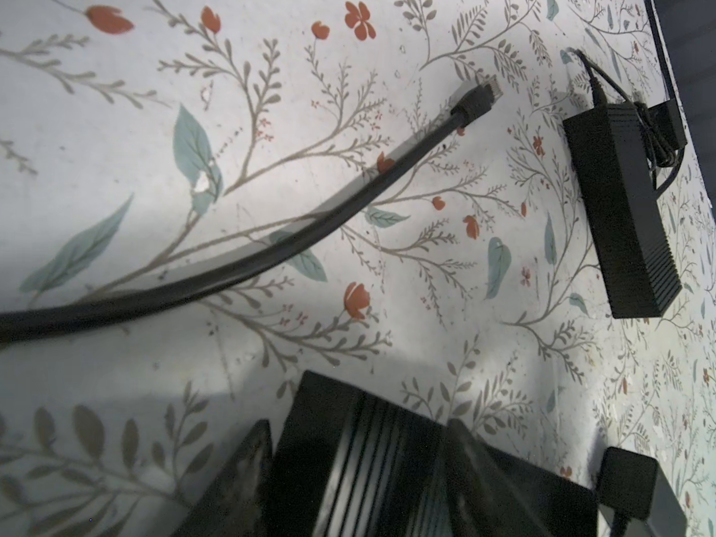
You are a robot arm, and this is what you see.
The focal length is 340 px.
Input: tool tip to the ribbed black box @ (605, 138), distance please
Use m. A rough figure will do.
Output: 0.25
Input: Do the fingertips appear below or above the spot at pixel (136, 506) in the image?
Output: above
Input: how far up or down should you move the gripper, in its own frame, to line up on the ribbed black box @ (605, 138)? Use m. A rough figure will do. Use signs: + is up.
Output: 0.04
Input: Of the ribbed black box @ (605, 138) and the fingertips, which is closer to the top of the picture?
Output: the ribbed black box @ (605, 138)
